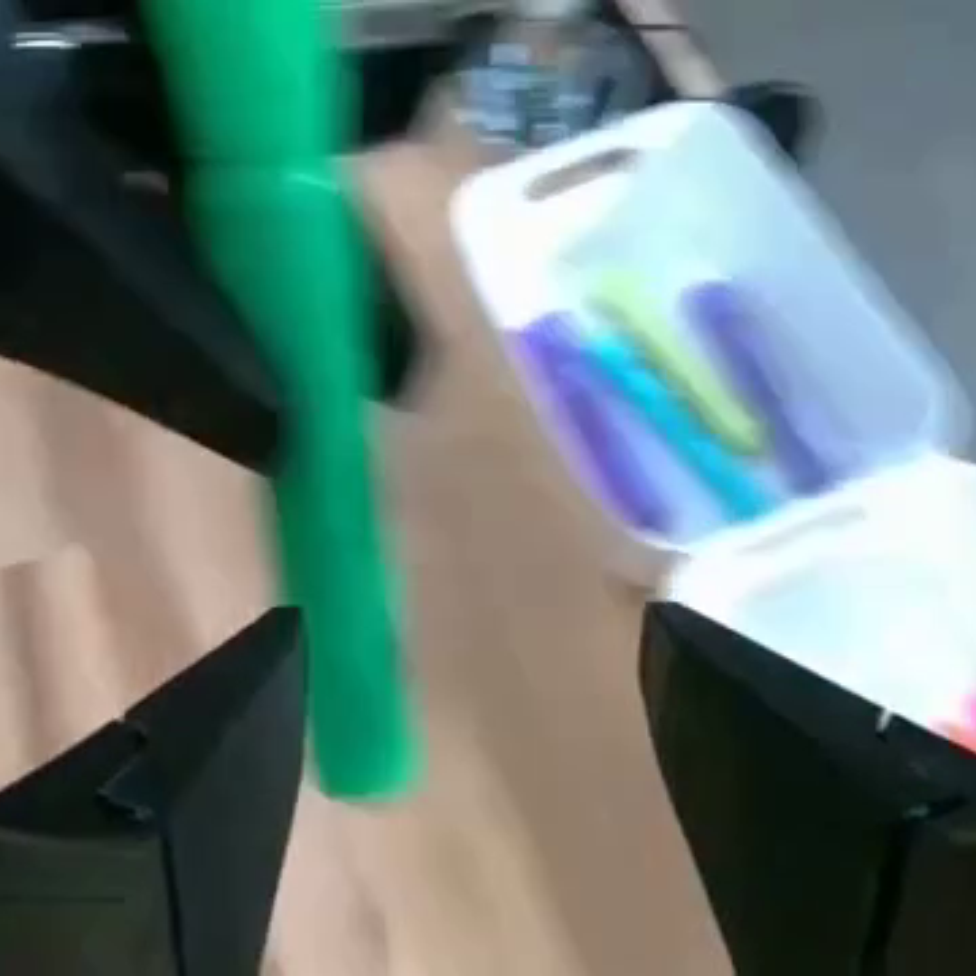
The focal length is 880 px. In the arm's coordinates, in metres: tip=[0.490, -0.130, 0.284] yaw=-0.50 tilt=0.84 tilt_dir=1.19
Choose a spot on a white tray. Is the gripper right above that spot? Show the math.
White tray: at (714, 353)
Going straight down, the gripper lands at: (512, 848)
Offset right in the picture ≈ 0.111 m
Offset up in the picture ≈ 0.222 m
Picture right, in the arm's axes = (cos(yaw), sin(yaw)) = (cos(-0.50), sin(-0.50)) = (0.878, -0.479)
Picture up, in the arm's axes = (-sin(yaw), cos(yaw)) = (0.479, 0.878)
Move = offset right * picture right + offset up * picture up = 0.111 * (0.878, -0.479) + 0.222 * (0.479, 0.878) = (0.204, 0.142) m
New position = tip + move = (0.490, -0.130) + (0.204, 0.142) = (0.694, 0.012) m
Length of the move = sqrt(0.204^2 + 0.142^2) = 0.249 m
Lined up (within 0.02 m)? 0.249 >= 0.02, so no
